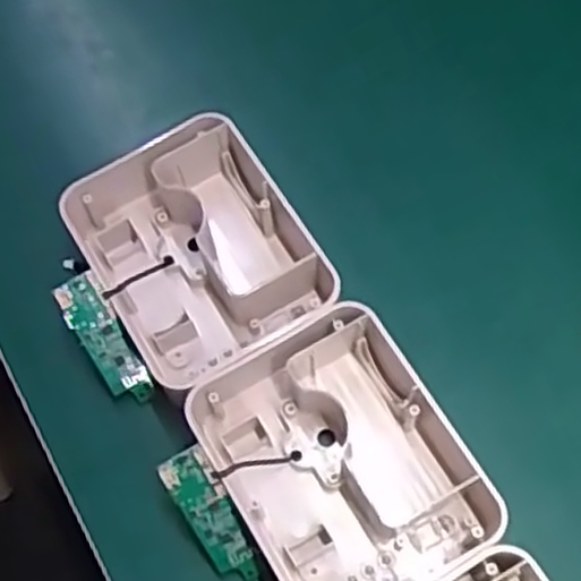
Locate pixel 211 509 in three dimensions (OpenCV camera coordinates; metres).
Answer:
(-0.036, 0.098, 0.384)

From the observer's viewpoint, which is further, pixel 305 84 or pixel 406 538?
pixel 305 84

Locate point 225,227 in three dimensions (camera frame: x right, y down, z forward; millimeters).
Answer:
(-37, -35, 499)

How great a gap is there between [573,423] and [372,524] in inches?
4.60

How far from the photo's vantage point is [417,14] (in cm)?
91.5

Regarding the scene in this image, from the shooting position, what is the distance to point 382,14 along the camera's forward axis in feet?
2.969

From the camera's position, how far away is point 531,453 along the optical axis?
0.437 m

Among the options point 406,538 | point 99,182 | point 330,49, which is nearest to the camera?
point 406,538

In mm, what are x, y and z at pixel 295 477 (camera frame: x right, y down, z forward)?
(2, 89, 409)

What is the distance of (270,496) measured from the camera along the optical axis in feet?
1.338

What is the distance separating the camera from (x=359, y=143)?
43.19 inches

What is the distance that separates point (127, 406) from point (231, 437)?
0.065 metres

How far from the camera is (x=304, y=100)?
106.9 centimetres

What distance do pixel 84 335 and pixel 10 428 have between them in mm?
842

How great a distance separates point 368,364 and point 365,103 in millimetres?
646

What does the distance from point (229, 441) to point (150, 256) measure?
11.6 cm

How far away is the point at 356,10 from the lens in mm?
909

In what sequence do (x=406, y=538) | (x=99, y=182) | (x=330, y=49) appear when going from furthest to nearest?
(x=330, y=49)
(x=99, y=182)
(x=406, y=538)

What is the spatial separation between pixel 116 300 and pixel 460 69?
67.7 cm

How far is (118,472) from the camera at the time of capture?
1.466ft

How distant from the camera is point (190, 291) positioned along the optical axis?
46.3 cm
